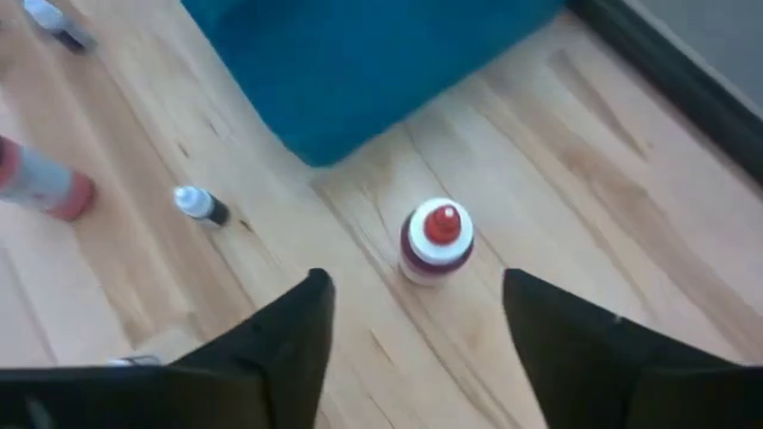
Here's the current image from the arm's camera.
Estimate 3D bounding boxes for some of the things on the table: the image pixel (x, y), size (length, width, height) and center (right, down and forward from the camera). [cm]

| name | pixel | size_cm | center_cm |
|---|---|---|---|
| white bottle with red cap | [436, 237] | [3.3, 3.0, 10.0] | [2.6, 2.1, 20.8] |
| small dropper bottle | [196, 203] | [1.6, 1.6, 4.6] | [-11.2, -0.4, 24.7] |

